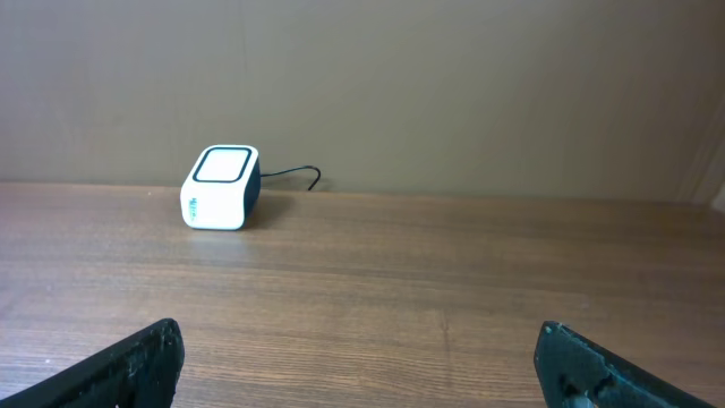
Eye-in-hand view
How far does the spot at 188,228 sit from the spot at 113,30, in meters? 0.334 m.
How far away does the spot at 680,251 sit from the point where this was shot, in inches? 18.7 in.
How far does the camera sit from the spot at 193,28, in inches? 21.7 in.
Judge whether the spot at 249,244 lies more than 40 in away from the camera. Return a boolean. False
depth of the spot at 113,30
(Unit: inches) 22.0 in.
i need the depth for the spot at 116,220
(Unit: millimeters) 537 mm.
